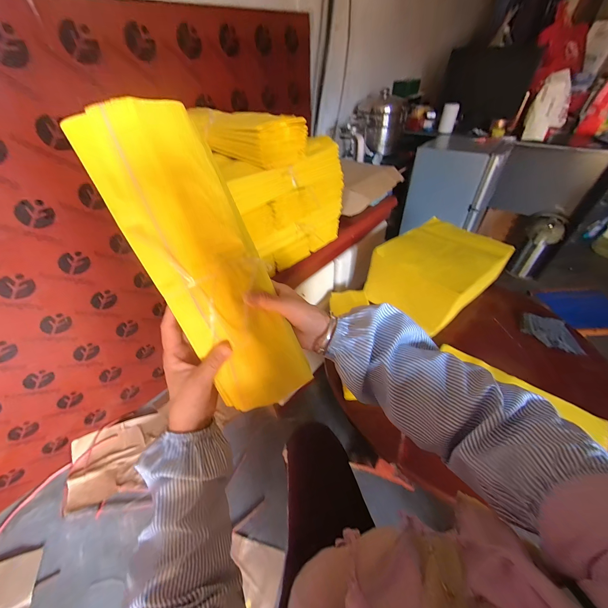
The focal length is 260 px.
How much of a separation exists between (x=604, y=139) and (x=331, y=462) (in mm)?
2135

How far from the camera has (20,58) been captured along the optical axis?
1.705 feet

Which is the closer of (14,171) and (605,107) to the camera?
(14,171)

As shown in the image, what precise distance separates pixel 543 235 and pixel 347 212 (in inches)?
60.29

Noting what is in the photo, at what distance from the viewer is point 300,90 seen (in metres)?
1.02

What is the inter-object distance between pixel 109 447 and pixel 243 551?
2.200ft

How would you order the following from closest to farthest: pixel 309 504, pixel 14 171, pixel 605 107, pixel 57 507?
pixel 309 504, pixel 14 171, pixel 57 507, pixel 605 107

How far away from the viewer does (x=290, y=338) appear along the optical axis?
0.33 meters

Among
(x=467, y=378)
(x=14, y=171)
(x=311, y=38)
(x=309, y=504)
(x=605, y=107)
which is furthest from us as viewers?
(x=605, y=107)

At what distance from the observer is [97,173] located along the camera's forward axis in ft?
0.86

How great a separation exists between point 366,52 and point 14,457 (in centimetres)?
253.8

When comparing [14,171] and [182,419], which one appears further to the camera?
[14,171]

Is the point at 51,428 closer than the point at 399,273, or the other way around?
the point at 399,273

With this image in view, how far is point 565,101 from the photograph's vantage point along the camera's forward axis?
125.4cm

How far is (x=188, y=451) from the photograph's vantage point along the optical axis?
0.30 m

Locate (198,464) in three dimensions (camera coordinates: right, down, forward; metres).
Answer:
(-0.125, 0.191, 0.305)

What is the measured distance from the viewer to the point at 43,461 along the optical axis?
94.7 cm

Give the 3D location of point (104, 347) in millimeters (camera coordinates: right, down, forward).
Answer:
(-717, 157, 921)

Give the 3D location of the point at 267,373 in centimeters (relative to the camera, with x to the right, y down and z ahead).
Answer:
(-4.4, 8.4, 31.0)

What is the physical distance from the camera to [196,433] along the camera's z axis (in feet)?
1.04

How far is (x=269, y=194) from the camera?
0.53 m

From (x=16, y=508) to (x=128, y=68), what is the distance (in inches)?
58.47

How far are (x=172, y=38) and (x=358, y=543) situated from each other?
112.5 centimetres
